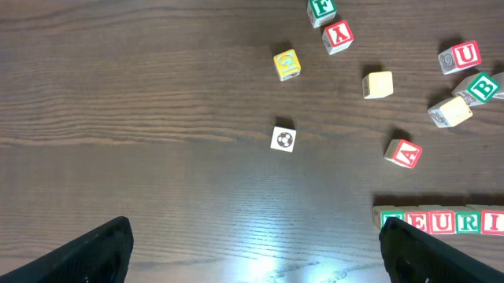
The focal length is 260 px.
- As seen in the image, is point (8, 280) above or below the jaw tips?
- below
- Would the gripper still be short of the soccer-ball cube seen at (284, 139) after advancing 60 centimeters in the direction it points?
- nope
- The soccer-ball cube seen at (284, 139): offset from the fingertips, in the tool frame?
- right by 4.2 centimeters / down by 7.9 centimeters / forward by 24.6 centimeters
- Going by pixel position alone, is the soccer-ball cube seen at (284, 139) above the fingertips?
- yep
